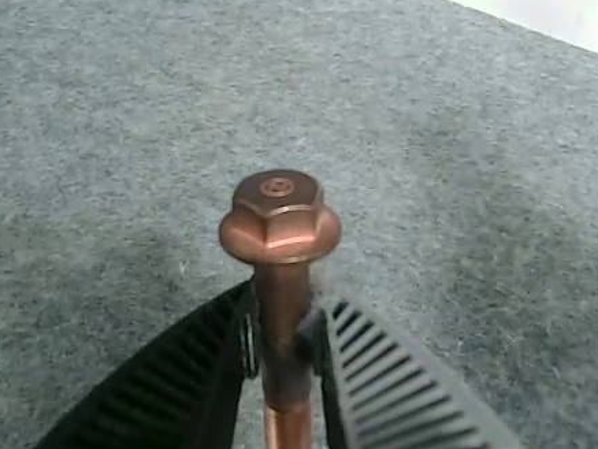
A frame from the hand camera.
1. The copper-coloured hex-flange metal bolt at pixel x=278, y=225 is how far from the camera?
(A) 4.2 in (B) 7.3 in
(A)
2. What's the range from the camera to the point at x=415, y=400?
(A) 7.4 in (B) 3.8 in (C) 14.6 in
(B)
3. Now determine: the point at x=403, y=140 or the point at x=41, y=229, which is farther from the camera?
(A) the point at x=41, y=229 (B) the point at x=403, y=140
(B)
